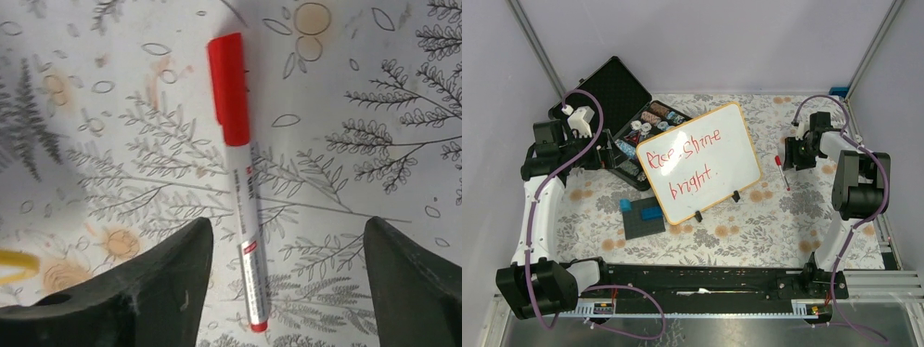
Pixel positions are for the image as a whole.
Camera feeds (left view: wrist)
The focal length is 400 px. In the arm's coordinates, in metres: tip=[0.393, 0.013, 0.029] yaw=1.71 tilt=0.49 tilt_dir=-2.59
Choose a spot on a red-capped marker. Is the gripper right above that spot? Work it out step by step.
Red-capped marker: pixel (241, 172)
Where the gripper would land: (300, 194)
Offset right in the picture ≈ -0.024 m
Offset up in the picture ≈ 0.009 m
Picture right, in the arm's axes = (cos(yaw), sin(yaw)) = (cos(1.71), sin(1.71)) = (-0.139, 0.990)
Picture up, in the arm's axes = (-sin(yaw), cos(yaw)) = (-0.990, -0.139)
Move = offset right × picture right + offset up × picture up = -0.024 × (-0.139, 0.990) + 0.009 × (-0.990, -0.139) = (-0.006, -0.025) m
New position = tip + move = (0.393, 0.013) + (-0.006, -0.025) = (0.387, -0.012) m
Distance to move = √((-0.006)² + (-0.025)²) = 0.026 m
Lined up (within 0.02 m)? 0.026 ≥ 0.02, so no
